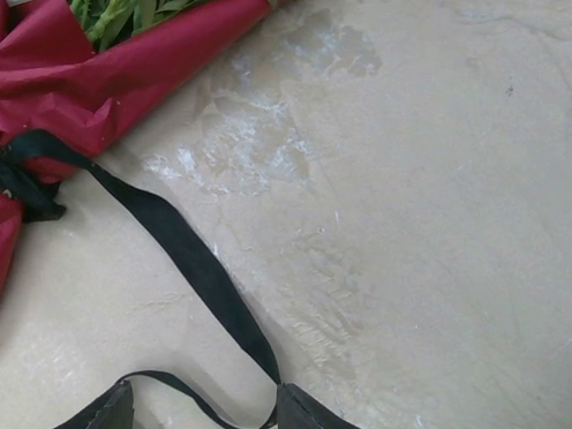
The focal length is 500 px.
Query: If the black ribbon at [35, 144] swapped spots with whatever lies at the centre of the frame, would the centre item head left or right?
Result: Left.
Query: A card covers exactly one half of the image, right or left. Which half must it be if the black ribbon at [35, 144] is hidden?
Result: Left.
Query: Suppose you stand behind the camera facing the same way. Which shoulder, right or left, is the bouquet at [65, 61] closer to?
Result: Left.
